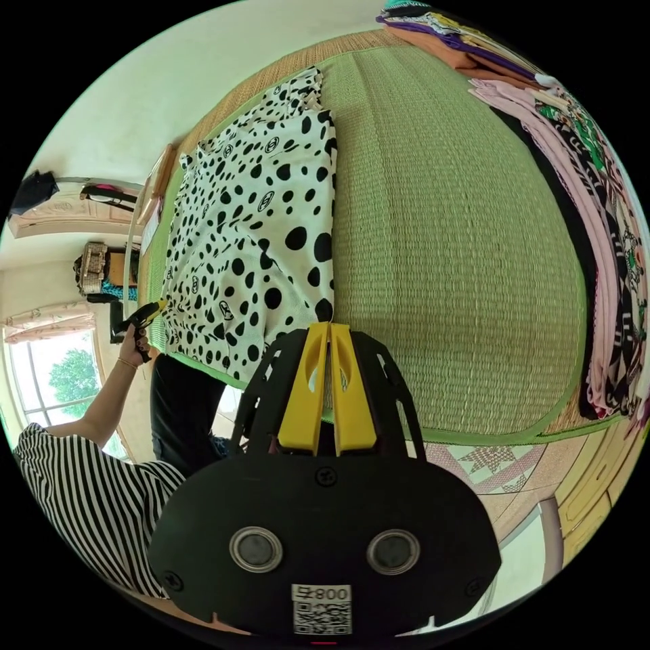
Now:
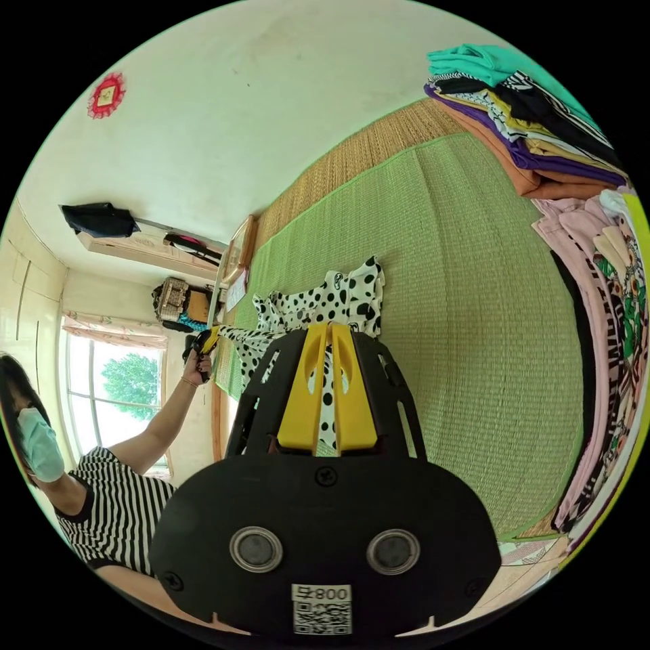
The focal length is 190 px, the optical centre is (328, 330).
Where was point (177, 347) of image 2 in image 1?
[105, 322]
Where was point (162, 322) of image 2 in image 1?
[87, 297]
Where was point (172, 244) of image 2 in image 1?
[88, 196]
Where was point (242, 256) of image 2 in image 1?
[156, 185]
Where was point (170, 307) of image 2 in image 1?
[90, 275]
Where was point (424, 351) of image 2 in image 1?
[354, 183]
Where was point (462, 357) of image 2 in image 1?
[404, 179]
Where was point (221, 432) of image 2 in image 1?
hidden
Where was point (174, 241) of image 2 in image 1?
[90, 193]
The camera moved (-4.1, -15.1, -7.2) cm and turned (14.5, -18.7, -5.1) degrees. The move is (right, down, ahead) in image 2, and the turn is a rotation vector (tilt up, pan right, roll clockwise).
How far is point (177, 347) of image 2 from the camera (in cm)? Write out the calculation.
Match in image 1: (105, 322)
Lens distortion: too large to triangulate
Depth ≈ 272.8 cm
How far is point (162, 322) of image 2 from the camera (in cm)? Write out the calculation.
Match in image 1: (87, 297)
Lens distortion: too large to triangulate
Depth ≈ 238.7 cm
